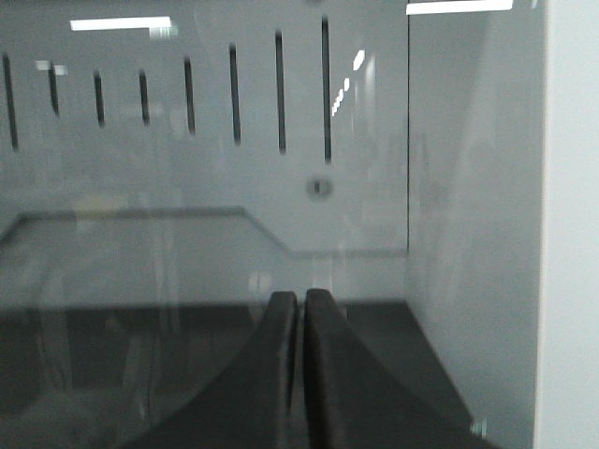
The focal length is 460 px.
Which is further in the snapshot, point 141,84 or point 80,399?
point 141,84

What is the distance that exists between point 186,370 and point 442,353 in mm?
431

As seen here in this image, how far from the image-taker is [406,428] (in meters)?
0.061

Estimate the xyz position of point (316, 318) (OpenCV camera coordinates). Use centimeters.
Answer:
(0.3, 2.4, 9.9)

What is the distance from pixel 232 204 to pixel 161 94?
0.929 feet

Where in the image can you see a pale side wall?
[468,235]

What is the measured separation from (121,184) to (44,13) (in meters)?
0.395

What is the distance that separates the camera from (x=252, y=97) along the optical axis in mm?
1004

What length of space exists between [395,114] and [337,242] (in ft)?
1.015

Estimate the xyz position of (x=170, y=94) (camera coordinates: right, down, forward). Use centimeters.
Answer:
(-28.5, -25.0, 100.5)

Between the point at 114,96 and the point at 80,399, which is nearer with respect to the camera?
the point at 80,399

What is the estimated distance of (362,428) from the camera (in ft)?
0.201

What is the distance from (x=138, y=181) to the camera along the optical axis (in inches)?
40.36

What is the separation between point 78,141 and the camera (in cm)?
101.5

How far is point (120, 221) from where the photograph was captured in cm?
105.7

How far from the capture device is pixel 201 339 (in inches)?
35.92

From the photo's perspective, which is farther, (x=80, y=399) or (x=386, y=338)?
(x=386, y=338)

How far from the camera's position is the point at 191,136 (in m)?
1.012
